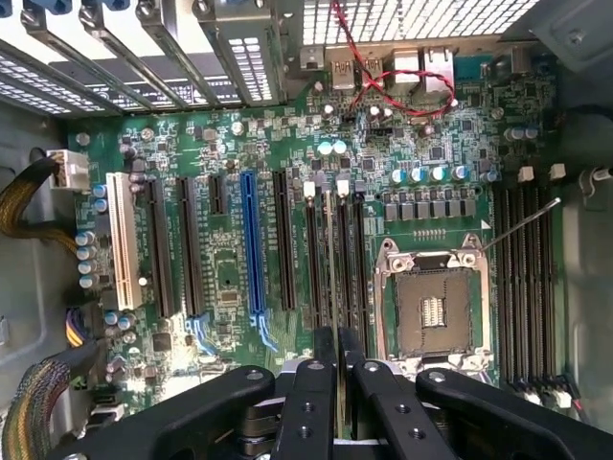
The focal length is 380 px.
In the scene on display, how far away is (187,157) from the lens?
24.7 centimetres

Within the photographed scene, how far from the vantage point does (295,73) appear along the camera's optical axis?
234mm

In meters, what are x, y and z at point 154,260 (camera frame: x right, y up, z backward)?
(-0.096, -0.016, -0.239)

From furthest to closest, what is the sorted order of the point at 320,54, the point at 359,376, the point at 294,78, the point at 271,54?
the point at 294,78 → the point at 320,54 → the point at 271,54 → the point at 359,376

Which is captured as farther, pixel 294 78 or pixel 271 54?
pixel 294 78

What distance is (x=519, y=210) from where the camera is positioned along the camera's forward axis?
9.78 inches

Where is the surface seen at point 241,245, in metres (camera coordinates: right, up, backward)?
(-0.042, -0.008, -0.250)

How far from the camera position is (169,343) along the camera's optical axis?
25.3 centimetres

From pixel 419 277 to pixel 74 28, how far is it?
22.4 cm

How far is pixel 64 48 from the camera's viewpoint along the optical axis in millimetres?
151

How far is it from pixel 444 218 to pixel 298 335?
126 mm

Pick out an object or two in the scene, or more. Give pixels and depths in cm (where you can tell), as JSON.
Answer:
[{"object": "empty processor socket", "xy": [429, 308], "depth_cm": 25.3}, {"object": "ram", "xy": [332, 287]}]

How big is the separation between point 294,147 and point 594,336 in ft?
0.739

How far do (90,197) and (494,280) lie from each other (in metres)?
0.276

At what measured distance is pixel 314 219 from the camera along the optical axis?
0.247 m

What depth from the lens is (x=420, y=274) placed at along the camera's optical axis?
25.1cm

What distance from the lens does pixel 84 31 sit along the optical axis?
0.463 ft

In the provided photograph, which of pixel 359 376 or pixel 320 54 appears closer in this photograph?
pixel 359 376
